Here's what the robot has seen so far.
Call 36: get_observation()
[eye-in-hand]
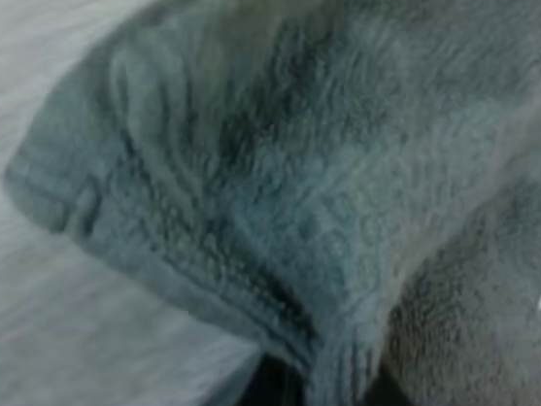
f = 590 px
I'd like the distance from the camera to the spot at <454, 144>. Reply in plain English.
The distance from the camera to the spot at <454, 144> is 5.0 inches.
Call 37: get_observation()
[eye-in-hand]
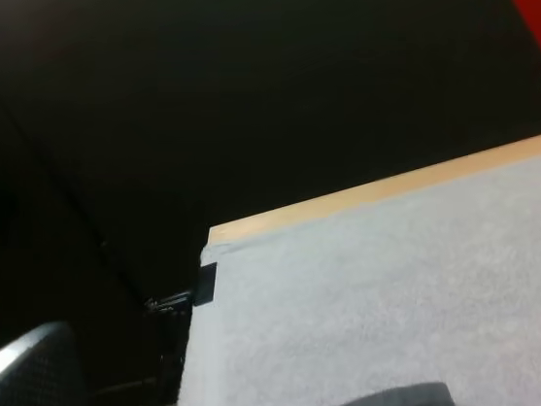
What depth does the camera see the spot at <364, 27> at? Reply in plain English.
The spot at <364, 27> is at a depth of 38.1 inches.
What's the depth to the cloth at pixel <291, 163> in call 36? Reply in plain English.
The z-distance from the camera to the cloth at pixel <291, 163> in call 36 is 4.4 inches.
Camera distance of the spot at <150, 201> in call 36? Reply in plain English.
The spot at <150, 201> in call 36 is at a depth of 4.0 inches.
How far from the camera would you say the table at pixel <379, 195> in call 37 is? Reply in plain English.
Looking through the camera, the table at pixel <379, 195> in call 37 is about 27.6 inches away.
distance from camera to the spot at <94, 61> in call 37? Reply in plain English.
From where the picture was taken, the spot at <94, 61> in call 37 is about 43.7 inches away.
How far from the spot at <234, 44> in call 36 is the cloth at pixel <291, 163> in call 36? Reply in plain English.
The distance of the cloth at pixel <291, 163> in call 36 from the spot at <234, 44> in call 36 is about 0.9 inches.
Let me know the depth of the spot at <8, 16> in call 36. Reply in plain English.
The depth at the spot at <8, 16> in call 36 is 5.1 inches.
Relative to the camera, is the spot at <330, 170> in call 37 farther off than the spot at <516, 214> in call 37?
Yes
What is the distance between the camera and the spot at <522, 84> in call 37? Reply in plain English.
From the lens, the spot at <522, 84> in call 37 is about 37.8 inches away.
